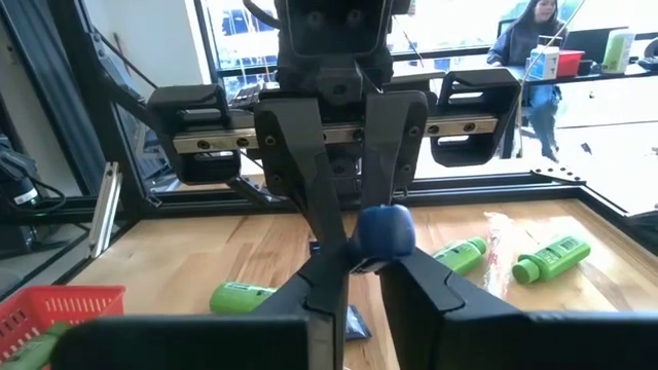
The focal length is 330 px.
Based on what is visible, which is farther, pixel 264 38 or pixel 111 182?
pixel 264 38

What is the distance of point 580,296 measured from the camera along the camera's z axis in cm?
33.6

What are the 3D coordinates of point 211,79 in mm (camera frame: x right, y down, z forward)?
(-1224, -1028, 3255)

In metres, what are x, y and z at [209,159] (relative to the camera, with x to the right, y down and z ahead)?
(-0.073, -0.014, 0.192)

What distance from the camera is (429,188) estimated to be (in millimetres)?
587

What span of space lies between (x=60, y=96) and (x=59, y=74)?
14.4 centimetres

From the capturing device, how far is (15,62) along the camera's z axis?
6.615 ft

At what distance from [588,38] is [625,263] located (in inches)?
87.57

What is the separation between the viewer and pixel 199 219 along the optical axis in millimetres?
565

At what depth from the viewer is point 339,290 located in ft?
0.223

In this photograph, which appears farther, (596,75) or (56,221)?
(596,75)

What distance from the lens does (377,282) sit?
38.5cm

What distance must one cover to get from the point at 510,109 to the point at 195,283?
0.388m

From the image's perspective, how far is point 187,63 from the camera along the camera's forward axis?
9.701ft

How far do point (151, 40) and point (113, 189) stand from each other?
2920mm

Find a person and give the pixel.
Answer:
(521,41)

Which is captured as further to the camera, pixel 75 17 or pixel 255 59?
pixel 255 59

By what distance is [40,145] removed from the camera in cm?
216.1
